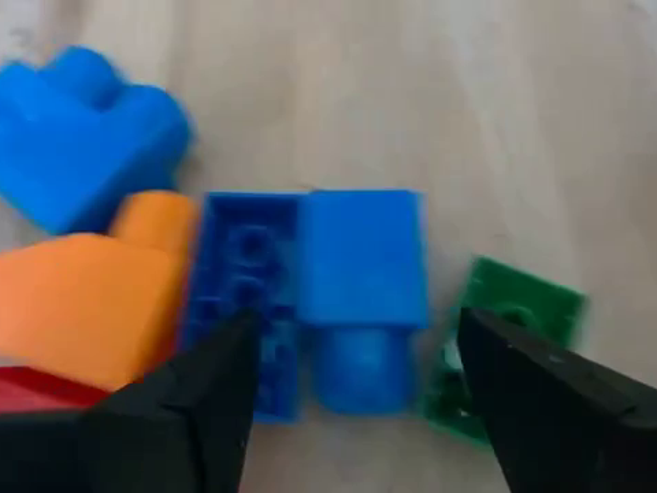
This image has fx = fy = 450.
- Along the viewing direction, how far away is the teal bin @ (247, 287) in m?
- The camera can't see the teal bin from here.
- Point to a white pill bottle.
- I don't see a white pill bottle.
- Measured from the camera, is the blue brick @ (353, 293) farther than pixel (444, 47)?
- no
